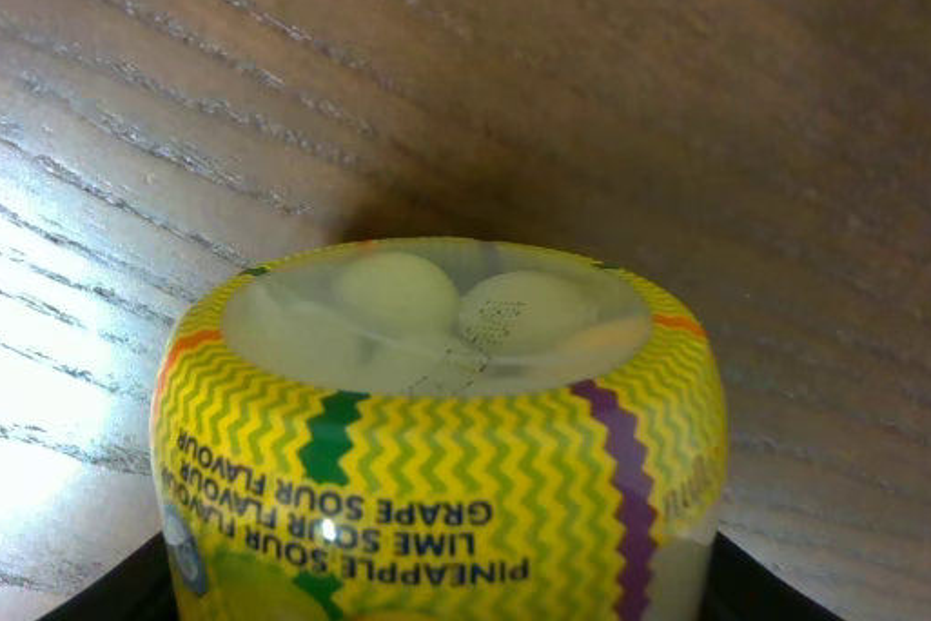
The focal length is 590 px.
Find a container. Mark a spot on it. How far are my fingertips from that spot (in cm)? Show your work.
Where the fingertips would meet: at (423, 522), depth ≈ 9.5 cm
Container: at (440, 443), depth ≈ 4.8 cm
Ahead = object depth - fingertip depth = 4.8 - 9.5 = -4.7 cm
Right of the fingertips ≈ 0.1 cm
Down from the fingertips ≈ -2.4 cm
Total distance = √(ahead² + right² + down²) = √((-4.7)² + 0.1² + (-2.4)²) = 5.3 cm
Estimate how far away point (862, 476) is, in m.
0.11
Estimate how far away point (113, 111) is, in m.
0.08
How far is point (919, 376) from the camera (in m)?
0.10
